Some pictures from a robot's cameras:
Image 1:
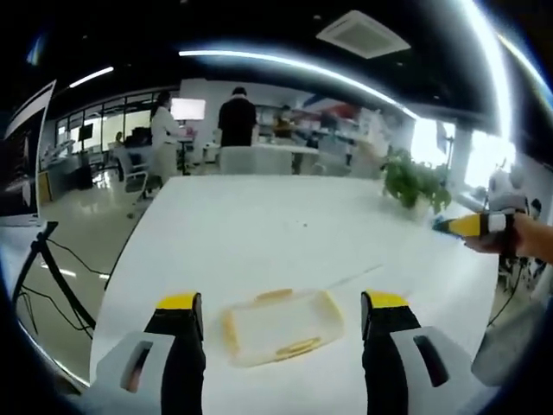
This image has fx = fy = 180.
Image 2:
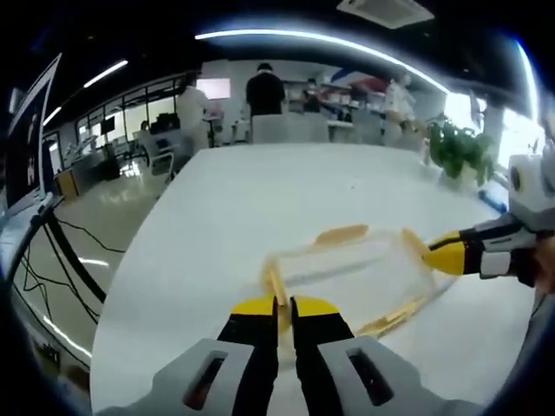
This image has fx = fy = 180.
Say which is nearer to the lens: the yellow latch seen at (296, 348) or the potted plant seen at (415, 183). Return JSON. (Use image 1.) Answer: {"answer": "yellow latch"}
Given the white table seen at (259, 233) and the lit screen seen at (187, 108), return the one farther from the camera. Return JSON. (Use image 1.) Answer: {"answer": "lit screen"}
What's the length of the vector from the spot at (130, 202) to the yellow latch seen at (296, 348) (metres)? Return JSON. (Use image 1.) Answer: {"answer_m": 2.49}
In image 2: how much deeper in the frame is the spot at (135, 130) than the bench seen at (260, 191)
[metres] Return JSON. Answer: {"answer_m": 2.49}
